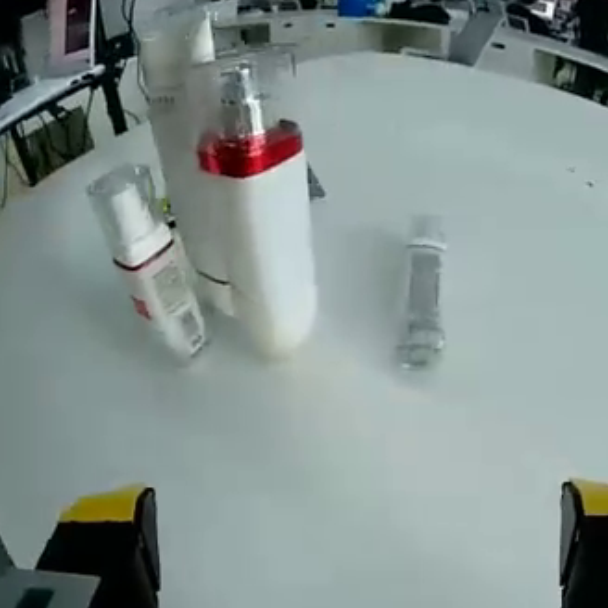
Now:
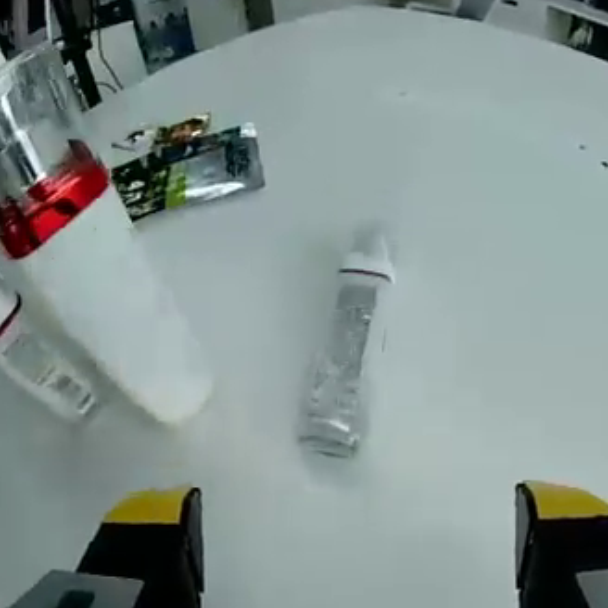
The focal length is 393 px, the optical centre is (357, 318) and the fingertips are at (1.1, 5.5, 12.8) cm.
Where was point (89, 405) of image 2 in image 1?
[201, 344]
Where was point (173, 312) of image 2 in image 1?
[312, 258]
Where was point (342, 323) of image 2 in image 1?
[419, 276]
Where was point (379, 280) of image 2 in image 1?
[439, 252]
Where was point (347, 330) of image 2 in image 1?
[424, 280]
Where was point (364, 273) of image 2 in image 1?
[427, 247]
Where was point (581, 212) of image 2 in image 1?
[576, 220]
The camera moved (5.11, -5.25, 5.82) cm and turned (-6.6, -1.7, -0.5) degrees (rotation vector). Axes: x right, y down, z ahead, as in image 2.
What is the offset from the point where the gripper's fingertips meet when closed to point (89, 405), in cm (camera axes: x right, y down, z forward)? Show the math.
Match in image 1: (201, 344)
Lens distortion: too large to triangulate
Estimated depth ≈ 16.4 cm
Right of the camera ≈ -13.8 cm
Down from the camera ≈ 4.5 cm
From the fingertips = (right, down, depth) - fingertips = (-13.8, 4.5, 16.4) - (1.1, 5.5, 12.8) = (-14.9, -1.0, 3.6) cm
Between the fingers? no
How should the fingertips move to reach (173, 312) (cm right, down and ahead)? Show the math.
Match in image 1: (312, 258)
Lens distortion: too large to triangulate
Estimated depth ≈ 13.6 cm
Right of the camera ≈ -6.9 cm
Down from the camera ≈ -0.2 cm
From the fingertips = (right, down, depth) - fingertips = (-6.9, -0.2, 13.6) - (1.1, 5.5, 12.8) = (-8.0, -5.7, 0.8) cm
Between the fingers? no
